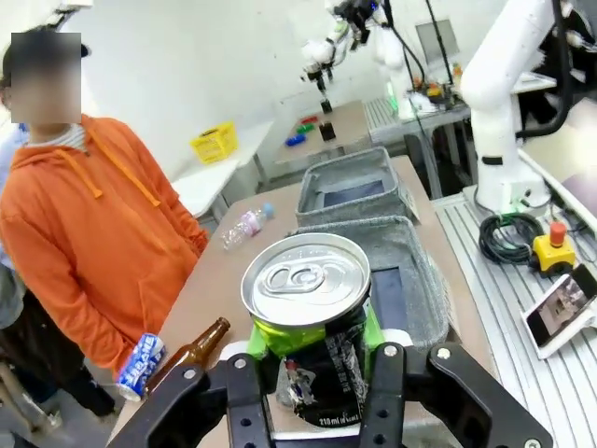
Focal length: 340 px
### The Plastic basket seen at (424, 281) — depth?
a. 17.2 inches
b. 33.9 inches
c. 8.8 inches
a

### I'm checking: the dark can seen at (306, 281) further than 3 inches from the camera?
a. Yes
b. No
a

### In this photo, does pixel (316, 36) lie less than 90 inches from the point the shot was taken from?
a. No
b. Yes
a

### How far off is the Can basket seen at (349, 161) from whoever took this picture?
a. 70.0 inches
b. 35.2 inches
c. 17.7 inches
b

